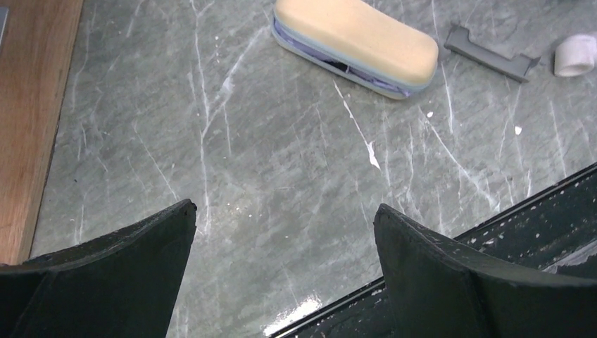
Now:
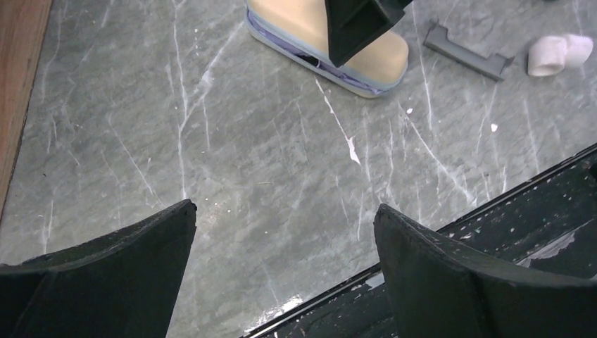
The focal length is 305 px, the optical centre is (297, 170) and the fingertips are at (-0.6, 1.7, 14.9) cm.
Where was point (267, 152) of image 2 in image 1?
[287, 157]
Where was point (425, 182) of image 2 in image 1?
[446, 187]
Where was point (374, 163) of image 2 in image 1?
[394, 167]
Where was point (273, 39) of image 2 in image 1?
[300, 47]
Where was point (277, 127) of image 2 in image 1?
[296, 132]
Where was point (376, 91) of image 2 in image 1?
[406, 93]
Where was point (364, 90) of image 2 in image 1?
[394, 93]
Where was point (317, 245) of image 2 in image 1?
[337, 249]
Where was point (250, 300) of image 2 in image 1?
[271, 303]
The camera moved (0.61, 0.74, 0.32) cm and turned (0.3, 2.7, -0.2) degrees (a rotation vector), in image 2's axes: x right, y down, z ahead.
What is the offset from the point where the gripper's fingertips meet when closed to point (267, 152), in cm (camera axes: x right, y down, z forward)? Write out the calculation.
In image 1: (287, 157)
Lens distortion: small
Corrected for the turn = (287, 157) rotated by (-0.3, -2.7, 0.2) degrees = (273, 159)
Parallax in y = 159 - 152 = 7 px, too small to triangulate
Depth ~ 33.0 cm
Right of the camera = (x - centre x) * depth / focal length = (267 - 297) * 33.0 / 305 = -3.2 cm
Down from the camera = (y - centre y) * depth / focal length = (152 - 170) * 33.0 / 305 = -1.9 cm
From the fingertips = (right, down, depth) - fingertips = (-3.2, -1.9, 33.0) - (-0.6, 1.7, 14.9) = (-2.6, -3.6, 18.1) cm
If I closed now, would that point be between the fingertips? no
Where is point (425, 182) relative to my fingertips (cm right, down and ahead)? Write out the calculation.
In image 1: (446, 187)
Lens distortion: small
Corrected for the turn = (446, 187) rotated by (-0.3, -2.7, 0.2) degrees = (429, 189)
Parallax in y = 189 - 182 = 7 px, too small to triangulate
Depth ~ 34.2 cm
Right of the camera = (x - centre x) * depth / focal length = (425 - 297) * 34.2 / 305 = 14.4 cm
Down from the camera = (y - centre y) * depth / focal length = (182 - 170) * 34.2 / 305 = 1.3 cm
From the fingertips = (right, down, depth) - fingertips = (14.4, 1.3, 34.2) - (-0.6, 1.7, 14.9) = (15.0, -0.4, 19.3) cm
If I closed now, would that point be between the fingertips? no
